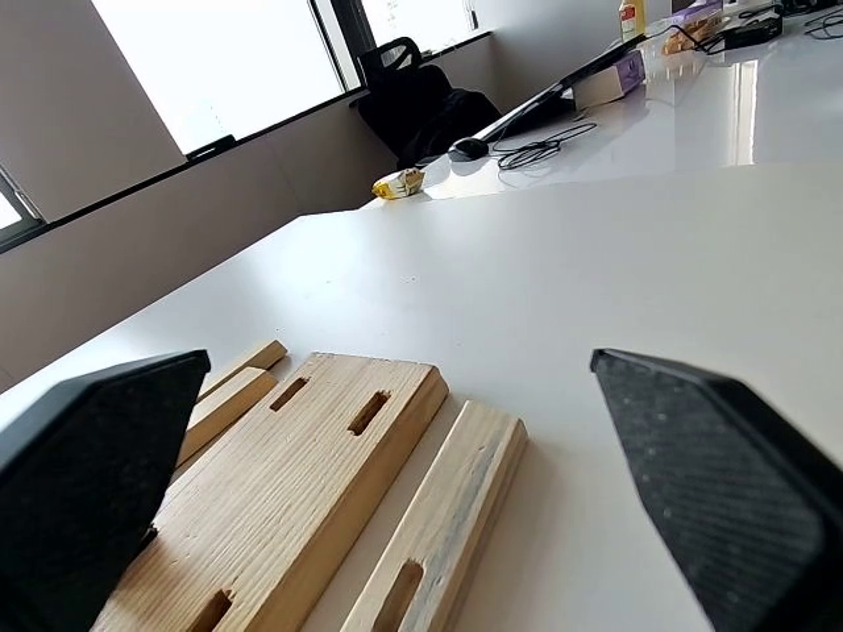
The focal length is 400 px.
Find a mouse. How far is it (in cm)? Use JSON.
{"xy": [466, 150], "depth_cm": 82.3}
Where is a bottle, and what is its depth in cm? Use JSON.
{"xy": [634, 23], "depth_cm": 116.1}
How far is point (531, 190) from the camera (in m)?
0.552
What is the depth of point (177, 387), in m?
0.079
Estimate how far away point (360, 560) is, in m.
0.205
